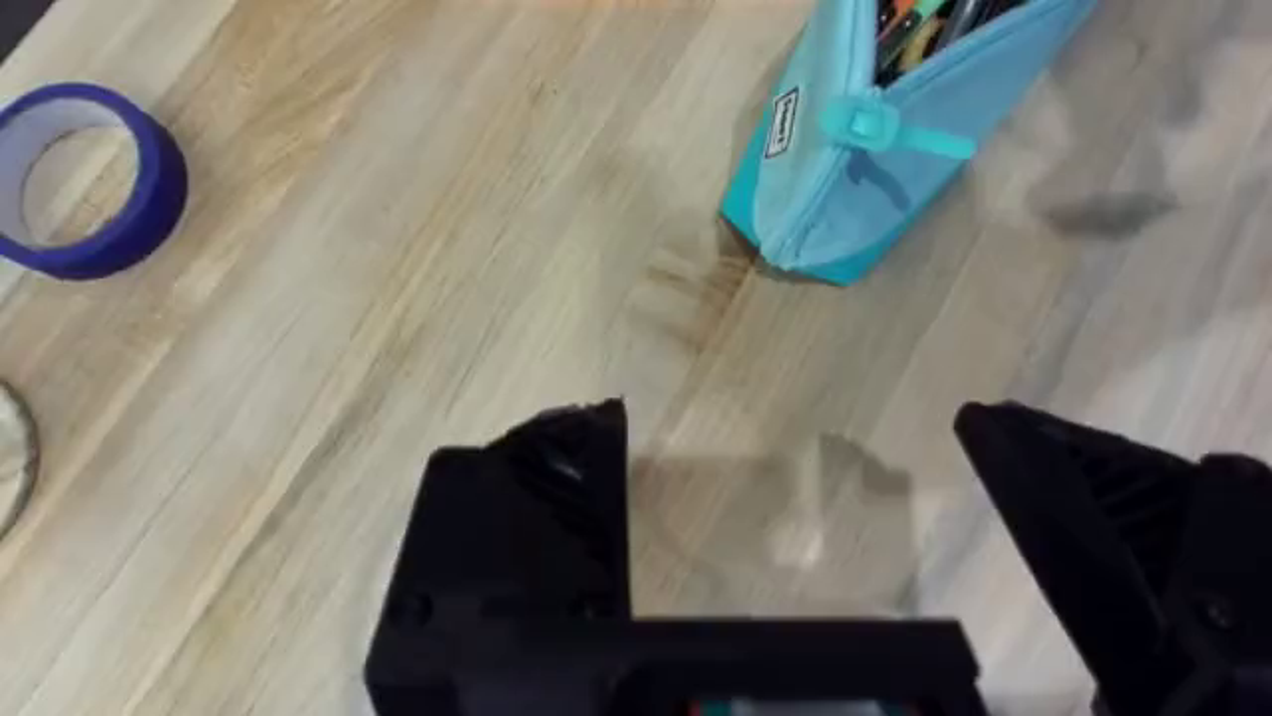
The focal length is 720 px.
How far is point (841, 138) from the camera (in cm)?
27.7
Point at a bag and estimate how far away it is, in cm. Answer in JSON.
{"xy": [859, 148], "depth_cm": 28.3}
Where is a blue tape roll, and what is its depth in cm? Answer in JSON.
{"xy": [60, 110], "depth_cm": 36.8}
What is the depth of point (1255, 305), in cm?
36.0
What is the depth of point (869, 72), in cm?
28.0
